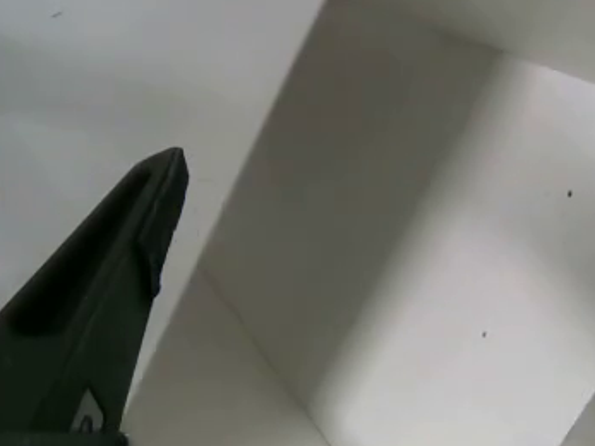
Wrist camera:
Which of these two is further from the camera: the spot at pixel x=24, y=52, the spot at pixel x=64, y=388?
spot at pixel x=24, y=52

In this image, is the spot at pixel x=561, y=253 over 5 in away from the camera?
yes

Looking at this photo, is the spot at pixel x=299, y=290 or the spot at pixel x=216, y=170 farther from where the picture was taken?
spot at pixel x=299, y=290

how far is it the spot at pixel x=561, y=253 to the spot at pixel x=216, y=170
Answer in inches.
7.0

